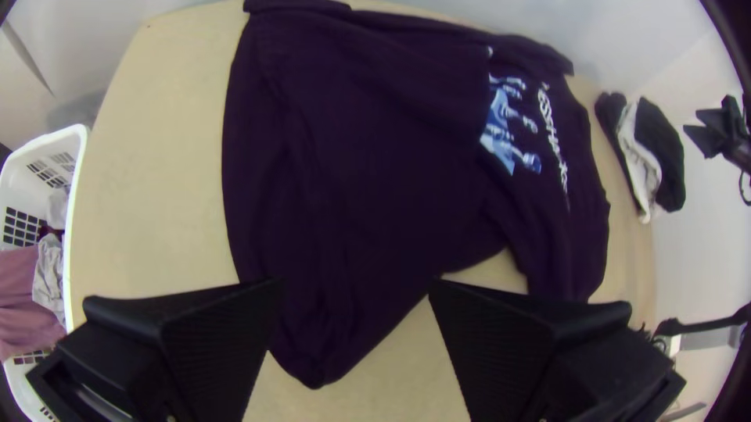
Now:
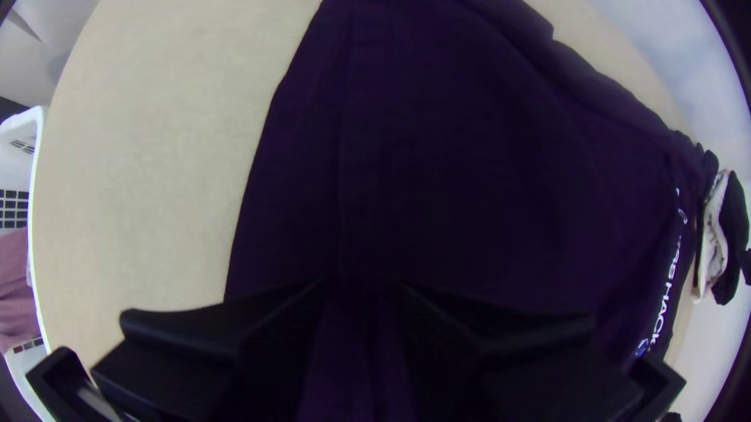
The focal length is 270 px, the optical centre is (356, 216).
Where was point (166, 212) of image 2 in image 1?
[197, 160]
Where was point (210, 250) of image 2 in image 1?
[222, 173]
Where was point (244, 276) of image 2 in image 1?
[239, 181]
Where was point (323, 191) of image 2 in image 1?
[275, 139]
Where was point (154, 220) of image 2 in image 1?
[189, 165]
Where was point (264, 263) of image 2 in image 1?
[249, 173]
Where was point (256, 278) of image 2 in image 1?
[245, 181]
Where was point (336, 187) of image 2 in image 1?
[281, 137]
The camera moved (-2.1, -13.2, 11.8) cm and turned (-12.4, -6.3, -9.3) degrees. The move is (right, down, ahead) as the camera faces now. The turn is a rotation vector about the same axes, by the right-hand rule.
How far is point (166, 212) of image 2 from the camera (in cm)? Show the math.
Same point in image 1: (197, 160)
Lens distortion: too large to triangulate
Depth by eye ≈ 11.9 cm
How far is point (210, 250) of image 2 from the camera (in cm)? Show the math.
Same point in image 1: (222, 173)
Lens distortion: too large to triangulate
Depth by eye ≈ 12.2 cm
